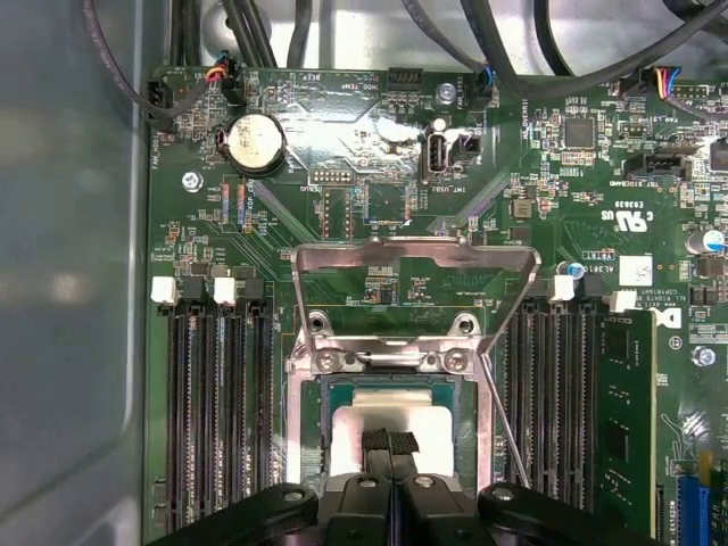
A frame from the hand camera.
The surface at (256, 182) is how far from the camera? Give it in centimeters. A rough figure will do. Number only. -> 17
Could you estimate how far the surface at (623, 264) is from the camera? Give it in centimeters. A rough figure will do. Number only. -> 17
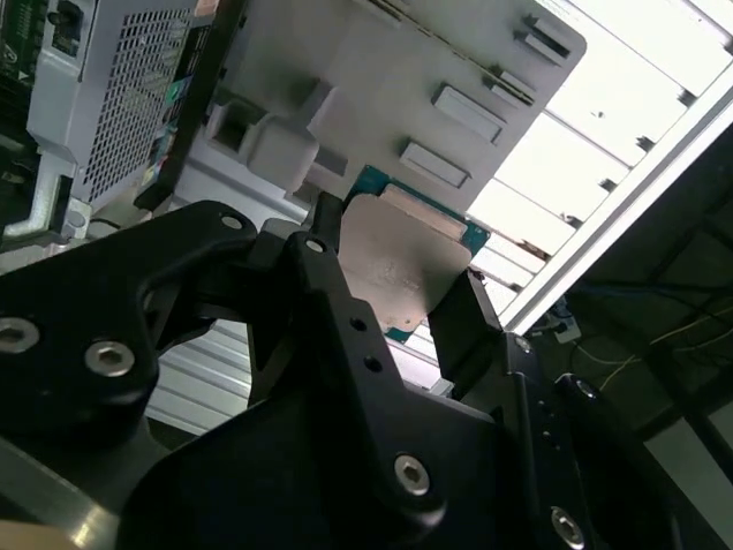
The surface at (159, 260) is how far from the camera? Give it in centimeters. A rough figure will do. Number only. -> 8
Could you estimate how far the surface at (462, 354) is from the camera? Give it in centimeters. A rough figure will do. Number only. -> 13
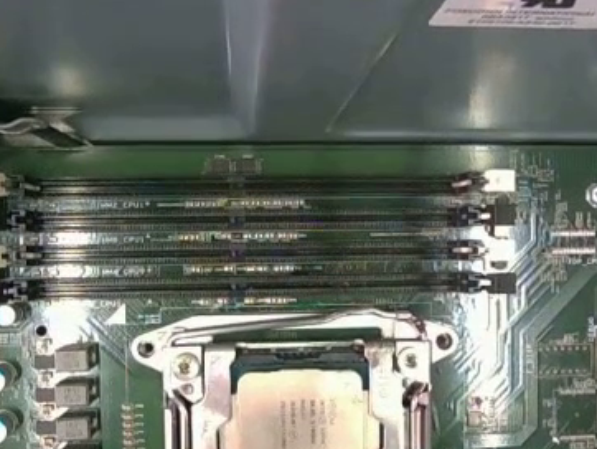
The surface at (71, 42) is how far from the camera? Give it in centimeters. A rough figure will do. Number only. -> 12
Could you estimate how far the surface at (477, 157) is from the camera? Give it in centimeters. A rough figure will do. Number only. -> 21
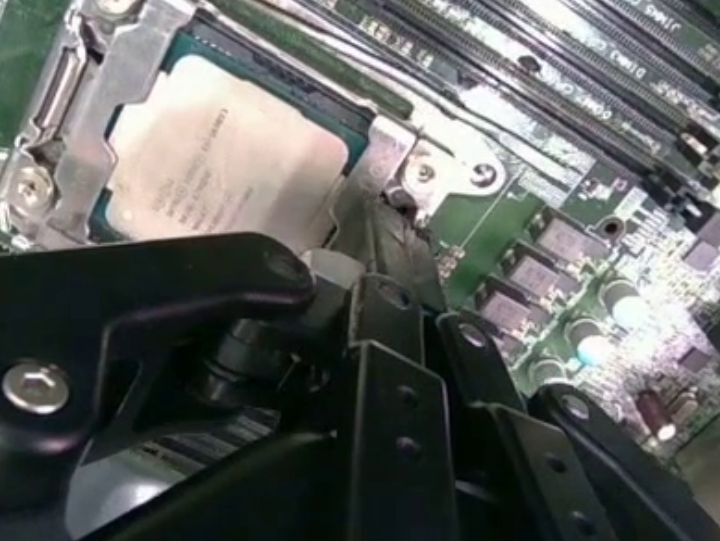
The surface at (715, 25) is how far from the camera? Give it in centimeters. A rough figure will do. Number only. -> 14
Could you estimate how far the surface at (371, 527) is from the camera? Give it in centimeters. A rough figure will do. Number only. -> 7
